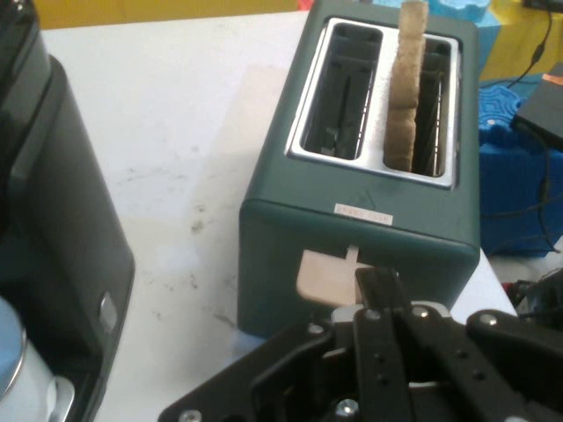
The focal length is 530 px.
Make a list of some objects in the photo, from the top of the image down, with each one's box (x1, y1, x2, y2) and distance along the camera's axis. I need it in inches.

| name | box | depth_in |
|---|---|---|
| black coffee machine | [0, 0, 134, 422] | 11.3 |
| dark green toaster | [238, 0, 479, 336] | 11.1 |
| bread slice | [384, 1, 428, 171] | 11.6 |
| blue plastic crate | [479, 85, 563, 257] | 34.5 |
| white mug | [0, 297, 74, 422] | 11.5 |

